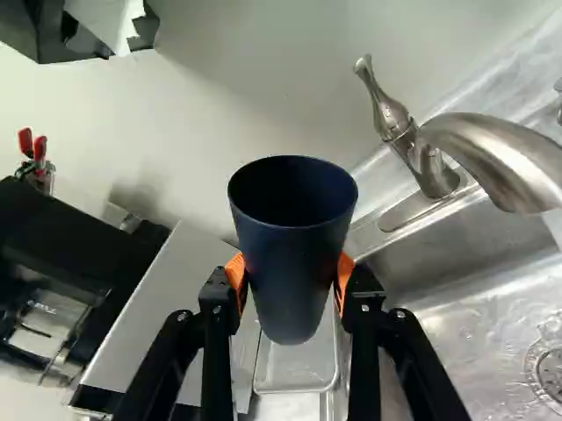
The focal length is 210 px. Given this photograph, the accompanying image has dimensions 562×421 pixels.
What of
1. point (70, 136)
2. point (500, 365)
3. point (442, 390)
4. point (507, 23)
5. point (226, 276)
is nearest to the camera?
point (442, 390)

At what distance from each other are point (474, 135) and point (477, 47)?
12.15 inches

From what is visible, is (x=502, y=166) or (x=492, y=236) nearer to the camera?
(x=502, y=166)

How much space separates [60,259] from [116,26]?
401mm

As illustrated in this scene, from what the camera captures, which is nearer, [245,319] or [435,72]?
[435,72]

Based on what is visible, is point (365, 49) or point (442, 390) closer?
point (442, 390)

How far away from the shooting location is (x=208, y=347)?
0.101m

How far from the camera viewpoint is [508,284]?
14.80 inches

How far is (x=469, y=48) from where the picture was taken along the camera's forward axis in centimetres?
31.8

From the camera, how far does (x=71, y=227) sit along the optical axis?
40.2cm

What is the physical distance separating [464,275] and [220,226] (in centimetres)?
60.7

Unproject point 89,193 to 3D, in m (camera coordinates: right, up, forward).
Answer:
(-0.565, 0.074, 0.588)

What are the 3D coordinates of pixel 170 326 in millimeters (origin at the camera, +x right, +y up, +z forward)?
(-64, -59, 114)

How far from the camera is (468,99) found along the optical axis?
1.129 feet

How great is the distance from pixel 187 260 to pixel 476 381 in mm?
610

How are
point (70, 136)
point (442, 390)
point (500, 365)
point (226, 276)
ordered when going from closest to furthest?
point (442, 390) → point (226, 276) → point (500, 365) → point (70, 136)

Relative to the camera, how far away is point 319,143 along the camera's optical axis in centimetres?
44.0

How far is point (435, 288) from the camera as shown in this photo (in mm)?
450

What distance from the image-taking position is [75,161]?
52.0 centimetres

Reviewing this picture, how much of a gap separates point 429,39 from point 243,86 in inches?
12.20

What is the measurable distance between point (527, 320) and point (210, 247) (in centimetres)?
65.4

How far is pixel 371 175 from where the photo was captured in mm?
455

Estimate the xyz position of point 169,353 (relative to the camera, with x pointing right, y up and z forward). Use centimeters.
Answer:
(-5.7, -6.4, 10.0)
